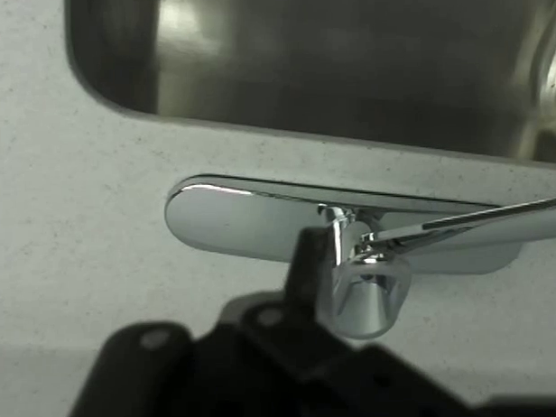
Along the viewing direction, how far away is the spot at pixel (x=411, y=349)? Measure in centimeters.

Around 55.7 centimeters.

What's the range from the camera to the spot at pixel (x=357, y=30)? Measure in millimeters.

Estimated at 556 millimeters.

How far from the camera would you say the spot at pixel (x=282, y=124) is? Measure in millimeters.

I'd say 454 millimeters.

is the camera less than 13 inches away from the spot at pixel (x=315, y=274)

Yes

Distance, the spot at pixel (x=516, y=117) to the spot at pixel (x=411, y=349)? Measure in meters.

Roughly 0.223 meters in a straight line.

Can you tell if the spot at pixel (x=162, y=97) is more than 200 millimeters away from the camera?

Yes

